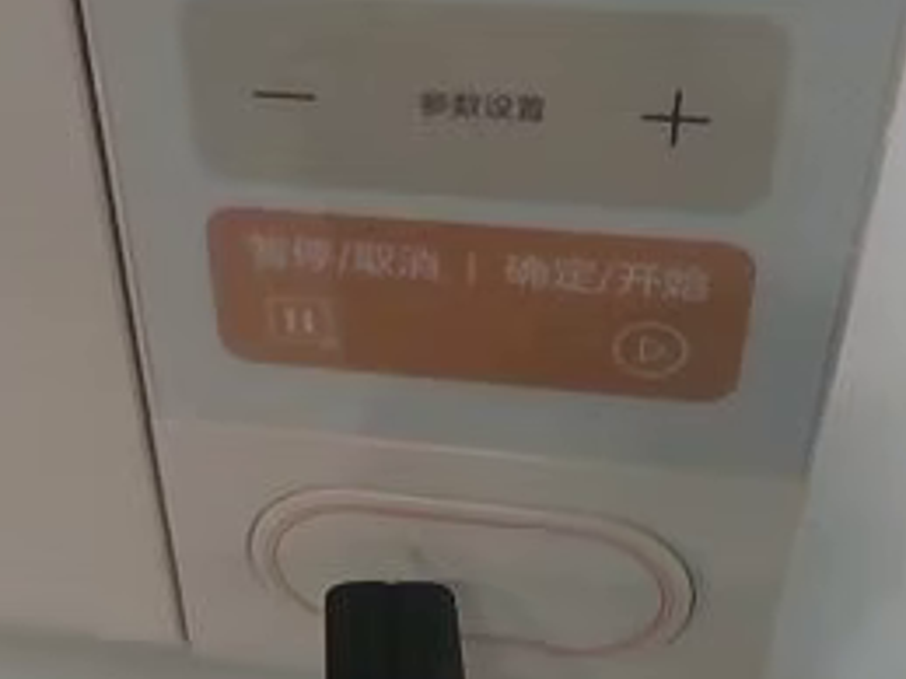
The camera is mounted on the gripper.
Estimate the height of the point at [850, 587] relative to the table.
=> It's 0.000 metres up.
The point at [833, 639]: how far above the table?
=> It's 0.000 metres up.
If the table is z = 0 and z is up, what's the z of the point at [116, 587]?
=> It's 0.027 metres up.
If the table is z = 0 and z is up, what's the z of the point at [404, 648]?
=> It's 0.071 metres up.
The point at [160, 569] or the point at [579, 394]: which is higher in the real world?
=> The point at [579, 394] is higher.
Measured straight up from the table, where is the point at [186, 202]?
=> It's 0.100 metres up.
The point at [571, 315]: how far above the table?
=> Its height is 0.087 metres.
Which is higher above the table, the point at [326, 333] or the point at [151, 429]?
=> The point at [326, 333] is higher.
